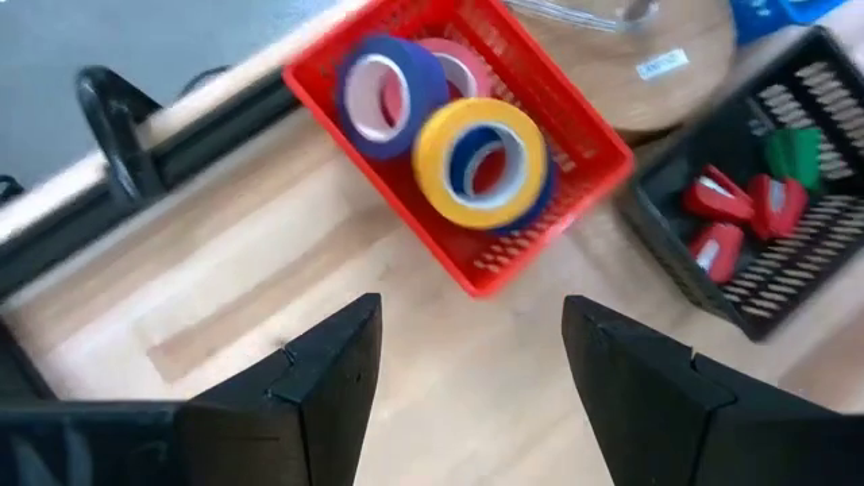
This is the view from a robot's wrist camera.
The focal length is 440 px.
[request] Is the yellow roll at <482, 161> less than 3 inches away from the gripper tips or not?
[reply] no
